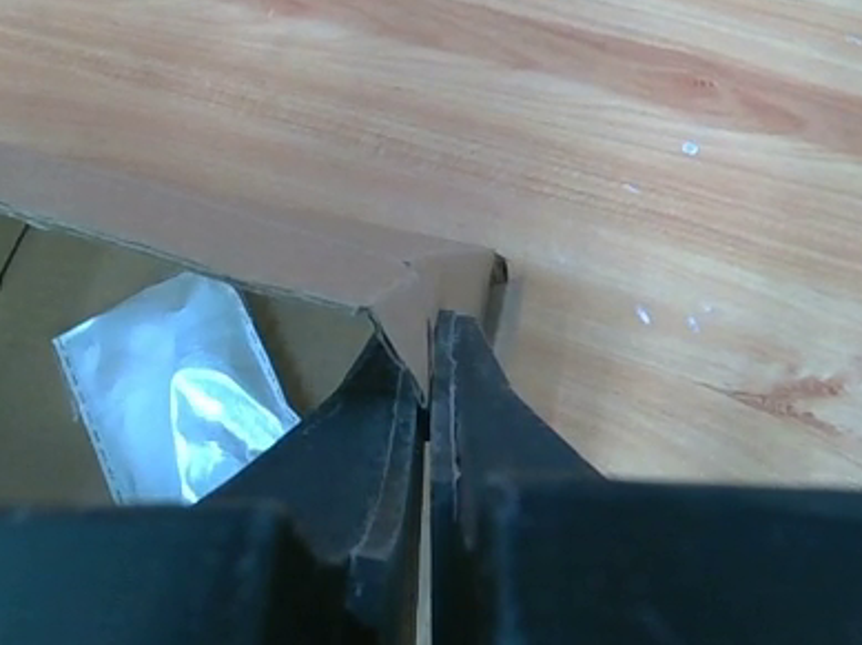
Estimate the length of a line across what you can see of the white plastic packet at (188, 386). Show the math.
Real span: about 4.7 cm
Opposite edges: (88, 432), (264, 352)
Apparent span = sqrt((264 - 88)^2 + (432 - 352)^2) = 193 px
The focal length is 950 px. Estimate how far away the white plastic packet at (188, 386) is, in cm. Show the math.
Distance = focal length * real span / apparent span = 950 * 4.7 / 193 = 23.1 cm
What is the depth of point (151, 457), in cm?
22.2
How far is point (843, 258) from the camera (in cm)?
20.9
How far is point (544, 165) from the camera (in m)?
0.224
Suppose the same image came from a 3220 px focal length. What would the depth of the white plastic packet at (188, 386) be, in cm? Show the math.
Distance = focal length * real span / apparent span = 3220 * 4.7 / 193 = 78.4 cm
